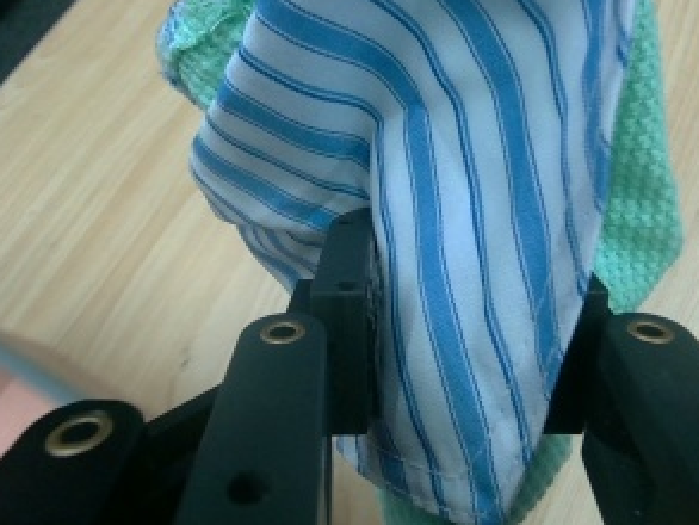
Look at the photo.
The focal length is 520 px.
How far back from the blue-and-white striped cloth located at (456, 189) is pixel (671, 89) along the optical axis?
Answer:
18.2 centimeters
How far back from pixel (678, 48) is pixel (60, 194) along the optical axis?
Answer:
7.0 centimeters
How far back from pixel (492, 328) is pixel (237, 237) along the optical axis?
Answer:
21.9 centimeters
